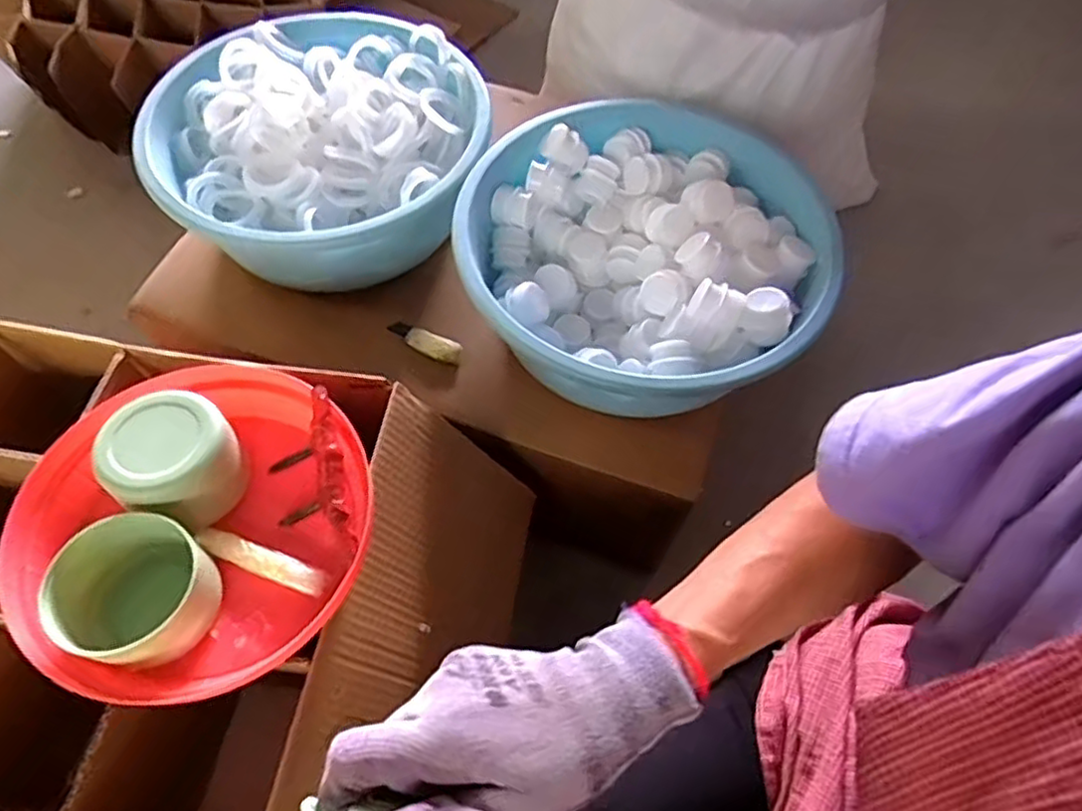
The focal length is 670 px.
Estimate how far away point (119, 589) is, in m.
0.411
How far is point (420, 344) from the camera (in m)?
0.748
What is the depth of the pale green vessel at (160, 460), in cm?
47.9
